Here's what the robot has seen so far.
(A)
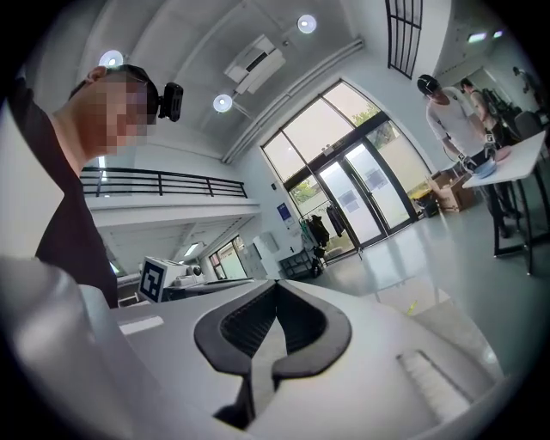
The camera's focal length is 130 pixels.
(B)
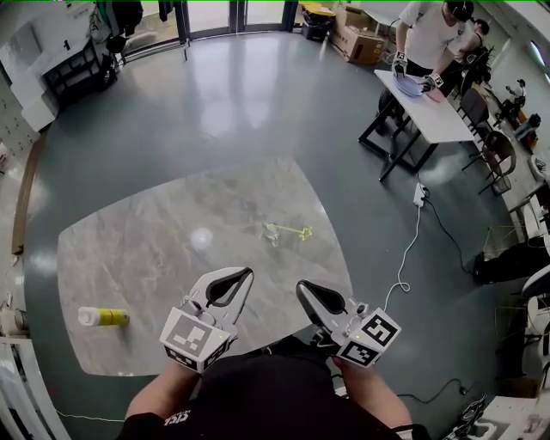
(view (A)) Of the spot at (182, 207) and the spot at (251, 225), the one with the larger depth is the spot at (251, 225).
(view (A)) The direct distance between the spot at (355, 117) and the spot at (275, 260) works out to 4.40 m.
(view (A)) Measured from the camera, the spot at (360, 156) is 2.70 m away.
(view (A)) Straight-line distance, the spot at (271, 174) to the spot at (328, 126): 2.13 m.
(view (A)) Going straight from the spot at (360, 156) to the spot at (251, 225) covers 3.70 m.
